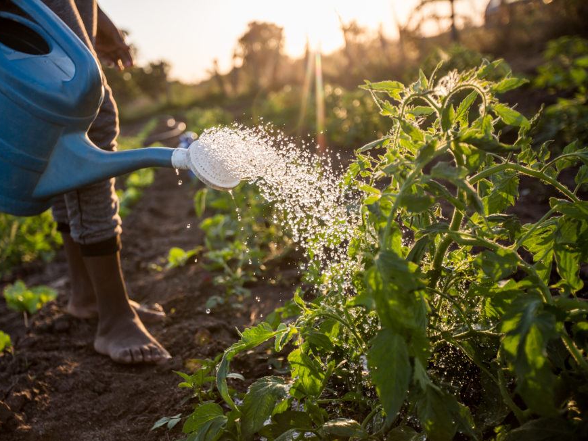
the watering can spout depth ... 1.47 m.
the watering can spout tip-to-tip length ... 0.29 m.
